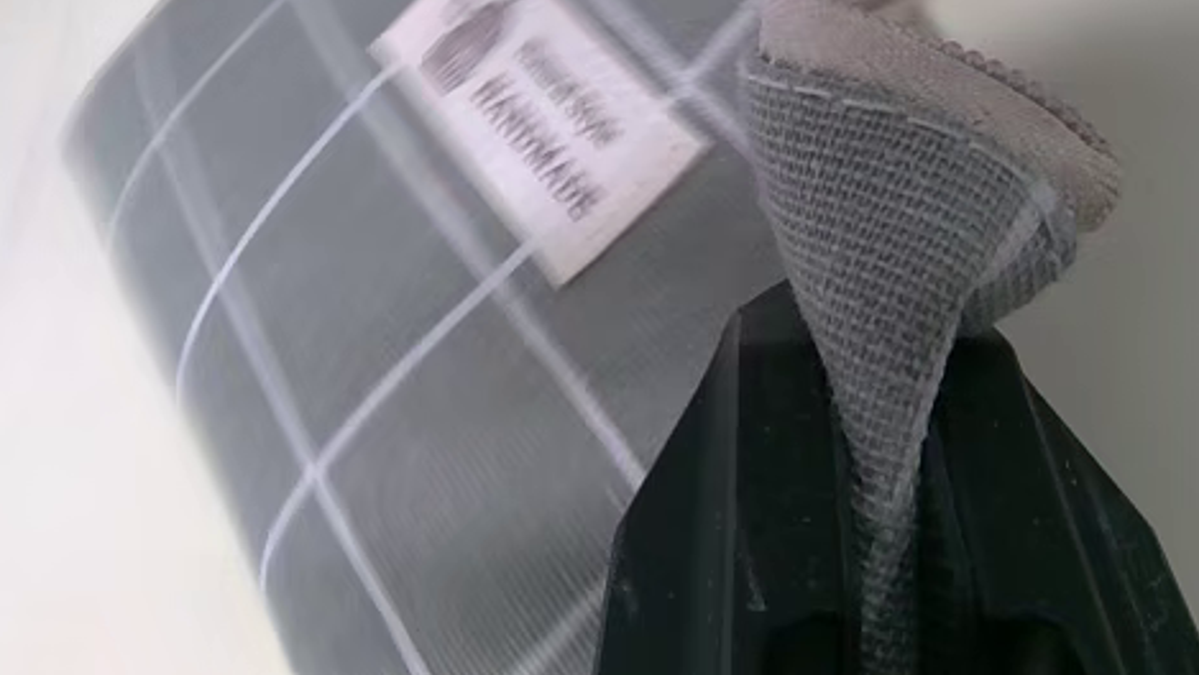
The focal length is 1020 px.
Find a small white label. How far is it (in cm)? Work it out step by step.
Position in the image: (563, 139)
Opposite edges: (466, 167), (600, 37)
Apparent span = sqrt((600 - 466)**2 + (167 - 37)**2) = 187 px
Physical span ~ 2.7 cm
Distance from the camera = focal length * physical span / apparent span = 1020 * 2.7 / 187 = 14.7 cm
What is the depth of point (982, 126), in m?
0.067
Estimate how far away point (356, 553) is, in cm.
12.9
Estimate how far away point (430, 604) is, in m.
0.119
